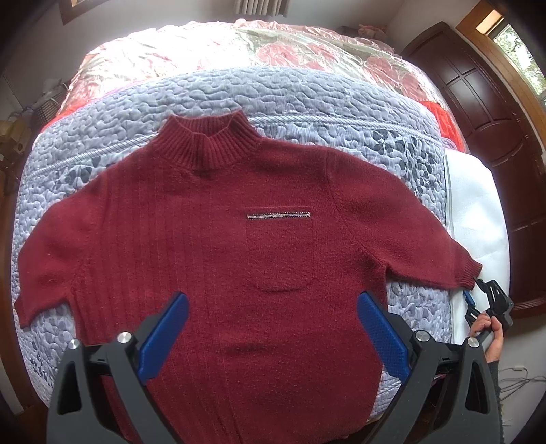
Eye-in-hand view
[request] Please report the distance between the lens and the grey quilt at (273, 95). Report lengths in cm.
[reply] Close to 28.2 centimeters.
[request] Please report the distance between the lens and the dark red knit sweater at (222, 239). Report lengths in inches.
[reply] Somewhere near 10.2 inches.
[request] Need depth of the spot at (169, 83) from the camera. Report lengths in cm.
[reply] Around 27.0 centimeters.
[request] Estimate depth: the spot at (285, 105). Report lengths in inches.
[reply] 11.2 inches, roughly.
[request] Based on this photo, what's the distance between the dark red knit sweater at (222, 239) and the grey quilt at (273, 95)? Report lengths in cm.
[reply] About 23.6 centimeters, straight-line.
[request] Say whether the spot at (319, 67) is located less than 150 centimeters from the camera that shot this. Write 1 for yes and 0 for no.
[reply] 1
